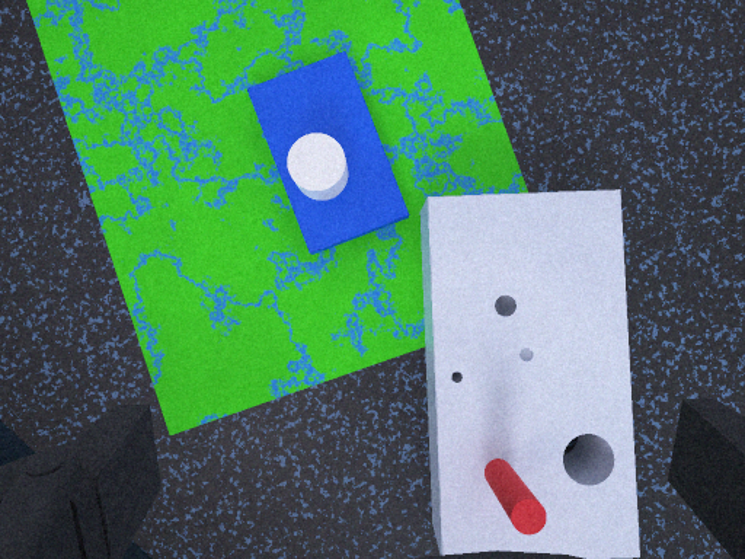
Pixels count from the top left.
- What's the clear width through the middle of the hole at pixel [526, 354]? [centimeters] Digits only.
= 0.6
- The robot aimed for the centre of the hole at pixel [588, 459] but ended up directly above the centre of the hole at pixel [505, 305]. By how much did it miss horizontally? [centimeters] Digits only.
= 8.1
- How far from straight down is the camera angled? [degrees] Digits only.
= 2
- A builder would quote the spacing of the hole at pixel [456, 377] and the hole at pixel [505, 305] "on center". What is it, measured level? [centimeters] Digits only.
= 4.0
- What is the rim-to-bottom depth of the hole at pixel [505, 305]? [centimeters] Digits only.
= 1.5
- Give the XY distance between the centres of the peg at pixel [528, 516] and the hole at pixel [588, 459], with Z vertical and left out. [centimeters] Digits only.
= 4.2
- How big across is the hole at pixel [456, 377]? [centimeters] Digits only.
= 0.5
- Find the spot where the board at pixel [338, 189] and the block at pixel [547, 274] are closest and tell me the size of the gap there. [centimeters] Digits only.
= 0.7
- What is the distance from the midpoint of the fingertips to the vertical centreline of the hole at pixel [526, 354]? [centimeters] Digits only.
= 6.3
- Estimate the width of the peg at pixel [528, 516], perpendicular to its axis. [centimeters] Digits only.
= 1.3
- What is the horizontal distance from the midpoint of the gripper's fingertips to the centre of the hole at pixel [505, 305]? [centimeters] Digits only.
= 5.8
